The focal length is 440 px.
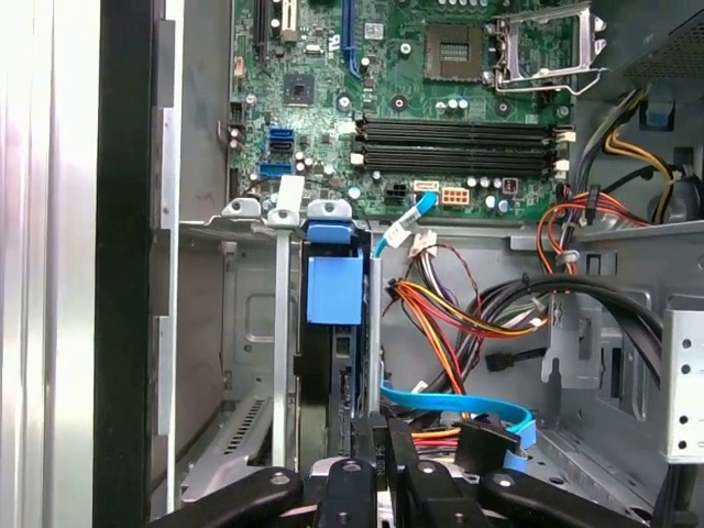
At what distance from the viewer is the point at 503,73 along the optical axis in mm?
307

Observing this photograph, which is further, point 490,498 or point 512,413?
point 512,413

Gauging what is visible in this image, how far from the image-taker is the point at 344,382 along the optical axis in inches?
6.93

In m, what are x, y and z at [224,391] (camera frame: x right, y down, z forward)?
(-0.090, 0.086, 0.308)

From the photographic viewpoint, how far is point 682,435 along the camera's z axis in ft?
0.556

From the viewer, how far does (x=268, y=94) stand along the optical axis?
30.6 centimetres

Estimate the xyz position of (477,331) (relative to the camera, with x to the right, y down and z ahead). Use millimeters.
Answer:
(74, 36, 254)

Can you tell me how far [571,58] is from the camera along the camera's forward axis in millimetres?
304

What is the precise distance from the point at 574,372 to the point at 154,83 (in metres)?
0.276

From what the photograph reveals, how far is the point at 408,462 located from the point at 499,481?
23mm

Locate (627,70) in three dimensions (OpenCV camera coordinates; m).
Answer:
(0.175, -0.126, 0.273)

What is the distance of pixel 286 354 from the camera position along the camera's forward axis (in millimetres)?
174

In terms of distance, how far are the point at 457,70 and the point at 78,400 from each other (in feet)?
1.221

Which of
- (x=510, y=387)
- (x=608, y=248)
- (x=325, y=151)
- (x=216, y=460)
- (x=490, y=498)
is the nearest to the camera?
(x=490, y=498)

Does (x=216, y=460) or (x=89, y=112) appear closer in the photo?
(x=216, y=460)

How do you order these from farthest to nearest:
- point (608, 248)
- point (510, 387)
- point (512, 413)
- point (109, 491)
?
point (510, 387) > point (608, 248) > point (512, 413) > point (109, 491)

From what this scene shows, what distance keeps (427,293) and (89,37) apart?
31.0 cm

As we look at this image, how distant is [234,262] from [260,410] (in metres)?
0.109

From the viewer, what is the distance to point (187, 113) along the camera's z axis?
23.7 cm

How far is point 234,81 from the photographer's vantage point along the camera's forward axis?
1.002 feet

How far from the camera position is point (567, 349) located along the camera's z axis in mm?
272

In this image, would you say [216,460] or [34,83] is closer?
[216,460]

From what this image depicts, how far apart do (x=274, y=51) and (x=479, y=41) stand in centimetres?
14.6
